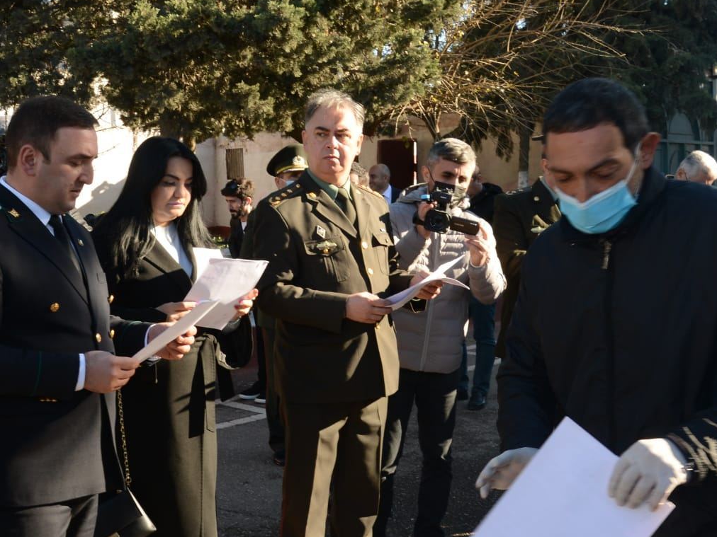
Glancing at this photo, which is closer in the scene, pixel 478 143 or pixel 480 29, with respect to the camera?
pixel 480 29

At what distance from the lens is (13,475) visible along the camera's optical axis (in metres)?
2.86

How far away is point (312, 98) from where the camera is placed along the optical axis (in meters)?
4.35

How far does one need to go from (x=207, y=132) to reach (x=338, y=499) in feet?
40.9

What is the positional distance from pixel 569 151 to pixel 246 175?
29.0 m

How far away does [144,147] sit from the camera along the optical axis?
4.17 m

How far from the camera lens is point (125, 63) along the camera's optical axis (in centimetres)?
1383

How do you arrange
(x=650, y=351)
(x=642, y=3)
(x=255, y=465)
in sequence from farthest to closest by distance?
1. (x=642, y=3)
2. (x=255, y=465)
3. (x=650, y=351)

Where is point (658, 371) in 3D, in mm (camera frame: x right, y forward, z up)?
(690, 2280, -236)

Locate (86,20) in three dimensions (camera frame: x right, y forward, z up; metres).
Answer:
(-4.31, 15.15, 3.93)

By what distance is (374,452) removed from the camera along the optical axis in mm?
4377

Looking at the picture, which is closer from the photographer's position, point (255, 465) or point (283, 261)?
point (283, 261)

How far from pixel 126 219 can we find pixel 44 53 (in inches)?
454

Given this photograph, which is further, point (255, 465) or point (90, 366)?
point (255, 465)

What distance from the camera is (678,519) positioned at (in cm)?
225

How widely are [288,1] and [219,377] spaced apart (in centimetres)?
1049

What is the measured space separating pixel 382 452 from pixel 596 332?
8.93 ft

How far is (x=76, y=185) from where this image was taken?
307 cm

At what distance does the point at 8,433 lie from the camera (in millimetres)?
2899

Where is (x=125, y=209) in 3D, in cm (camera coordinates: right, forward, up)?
(-99, 410, 25)

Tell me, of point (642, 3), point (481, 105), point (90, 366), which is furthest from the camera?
point (642, 3)

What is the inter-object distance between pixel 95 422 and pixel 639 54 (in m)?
23.4

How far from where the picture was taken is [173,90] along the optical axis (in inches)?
563
